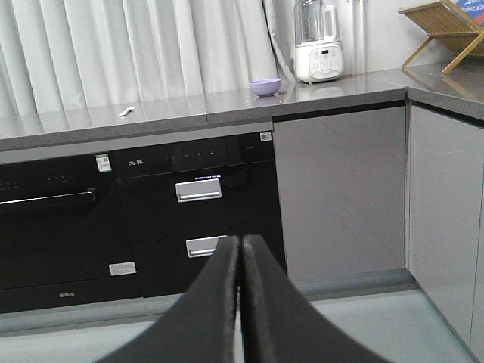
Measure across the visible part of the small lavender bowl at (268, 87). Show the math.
Real size: about 11.3 cm
Edges: (250, 87), (279, 87)
Size in the image = 279 - 250 = 29 px
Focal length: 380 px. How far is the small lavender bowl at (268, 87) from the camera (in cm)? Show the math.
Depth = focal length * real size / size in the image = 380 * 11.3 / 29 = 148.1 cm
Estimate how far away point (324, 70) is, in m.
1.674
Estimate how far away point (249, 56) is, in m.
1.878
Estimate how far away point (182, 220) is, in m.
1.440
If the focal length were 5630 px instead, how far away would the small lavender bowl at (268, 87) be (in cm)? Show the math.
Depth = focal length * real size / size in the image = 5630 * 11.3 / 29 = 2193.8 cm
